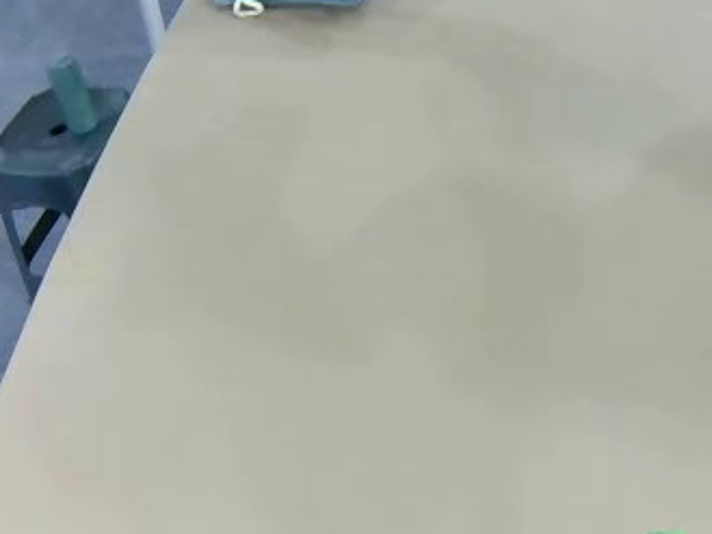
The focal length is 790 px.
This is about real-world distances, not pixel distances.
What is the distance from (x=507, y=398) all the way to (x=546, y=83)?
1.093 ft

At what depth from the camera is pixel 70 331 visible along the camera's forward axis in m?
0.532

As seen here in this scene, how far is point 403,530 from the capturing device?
16.44 inches

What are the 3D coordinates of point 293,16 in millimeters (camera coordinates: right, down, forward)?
(-67, -258, 781)

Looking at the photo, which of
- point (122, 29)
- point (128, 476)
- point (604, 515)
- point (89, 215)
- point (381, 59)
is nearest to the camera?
point (604, 515)

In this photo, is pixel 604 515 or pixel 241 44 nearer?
pixel 604 515

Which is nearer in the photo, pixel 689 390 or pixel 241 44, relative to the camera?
pixel 689 390

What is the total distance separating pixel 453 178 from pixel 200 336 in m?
0.228

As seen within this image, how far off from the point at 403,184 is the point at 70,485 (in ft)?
1.066

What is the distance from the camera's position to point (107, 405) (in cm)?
48.9

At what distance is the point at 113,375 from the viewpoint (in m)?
0.503

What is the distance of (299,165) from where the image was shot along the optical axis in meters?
0.624

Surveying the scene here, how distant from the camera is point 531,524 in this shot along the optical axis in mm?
414

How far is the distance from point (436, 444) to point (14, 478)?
26.8cm

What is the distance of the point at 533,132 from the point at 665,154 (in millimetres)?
111

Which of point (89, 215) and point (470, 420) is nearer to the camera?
point (470, 420)

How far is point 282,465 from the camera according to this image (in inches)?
17.74

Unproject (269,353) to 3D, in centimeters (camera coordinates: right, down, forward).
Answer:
(-5.6, 5.5, 50.5)

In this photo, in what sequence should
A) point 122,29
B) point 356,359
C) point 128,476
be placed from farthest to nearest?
point 122,29
point 356,359
point 128,476

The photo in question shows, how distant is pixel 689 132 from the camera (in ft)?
2.048

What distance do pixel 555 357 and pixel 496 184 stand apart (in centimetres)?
16.2

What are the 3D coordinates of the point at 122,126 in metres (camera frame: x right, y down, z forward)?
(-0.211, -0.129, 0.683)

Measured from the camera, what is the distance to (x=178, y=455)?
46.0 cm
